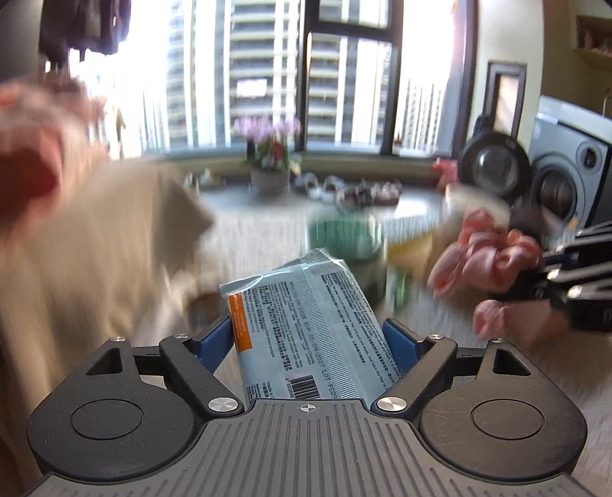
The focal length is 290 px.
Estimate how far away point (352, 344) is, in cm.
12.6
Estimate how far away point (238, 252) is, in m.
0.349
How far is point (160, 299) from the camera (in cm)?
24.9
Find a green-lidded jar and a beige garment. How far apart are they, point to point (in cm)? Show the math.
Green-lidded jar: pixel (354, 239), depth ≈ 22.7 cm
Beige garment: pixel (81, 282), depth ≈ 13.9 cm
Difference across the image ≈ 18.2 cm
Depth difference = 22.7 - 13.9 = 8.8 cm
Total distance = √(difference across the image² + depth difference²) = √(18.2² + 8.8²) = 20.2 cm
